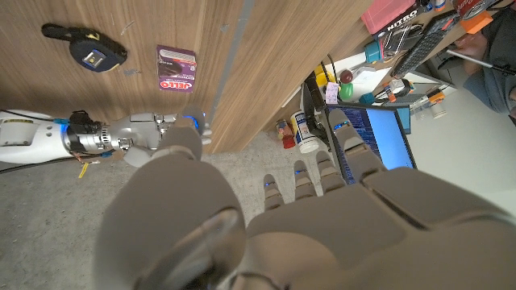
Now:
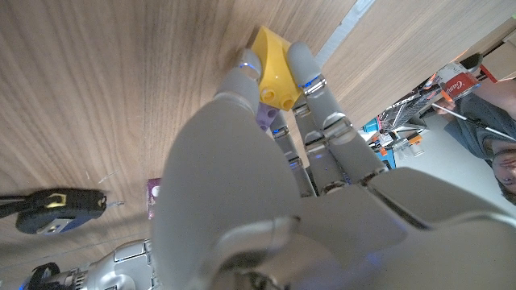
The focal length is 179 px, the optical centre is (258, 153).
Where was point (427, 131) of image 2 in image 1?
[453, 91]
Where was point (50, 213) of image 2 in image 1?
[90, 41]
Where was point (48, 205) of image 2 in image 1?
[88, 35]
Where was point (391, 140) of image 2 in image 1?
[403, 86]
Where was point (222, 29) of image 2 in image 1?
out of view
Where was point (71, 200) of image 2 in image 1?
[103, 40]
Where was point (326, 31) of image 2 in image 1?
out of view
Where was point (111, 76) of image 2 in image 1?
out of view
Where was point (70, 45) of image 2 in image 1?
out of view
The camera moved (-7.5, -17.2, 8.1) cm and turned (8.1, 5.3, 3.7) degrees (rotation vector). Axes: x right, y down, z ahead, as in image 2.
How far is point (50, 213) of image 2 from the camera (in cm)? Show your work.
Match in image 1: (90, 41)
Lens distortion: small, but non-square pixels can throw off triangulation
Estimated depth ≈ 20.5 cm
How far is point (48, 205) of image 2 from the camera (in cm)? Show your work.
Match in image 1: (88, 35)
Lens distortion: small, but non-square pixels can throw off triangulation
Estimated depth ≈ 20.4 cm
